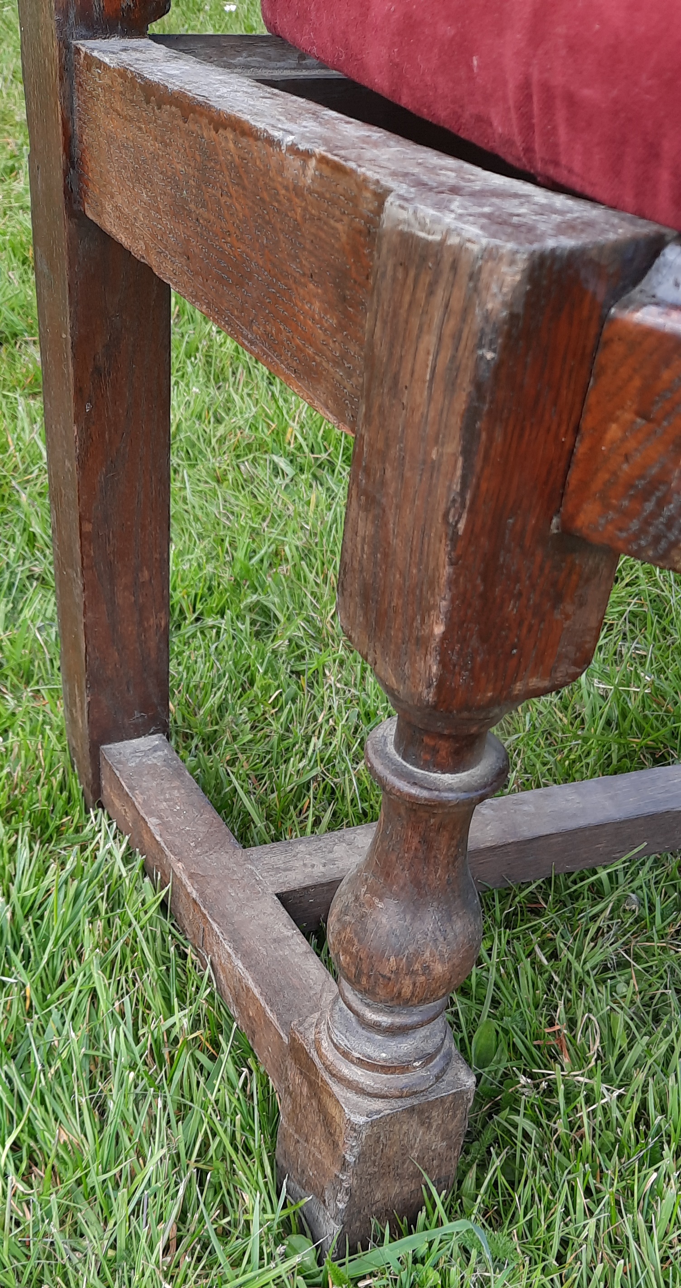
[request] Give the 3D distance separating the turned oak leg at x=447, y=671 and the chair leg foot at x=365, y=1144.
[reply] 264 mm.
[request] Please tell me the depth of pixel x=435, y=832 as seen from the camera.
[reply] 709 mm.
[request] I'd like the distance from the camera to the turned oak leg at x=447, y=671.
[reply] 606 mm.
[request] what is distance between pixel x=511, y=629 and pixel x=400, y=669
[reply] 43 mm.
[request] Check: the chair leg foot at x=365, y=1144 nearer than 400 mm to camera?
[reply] No.
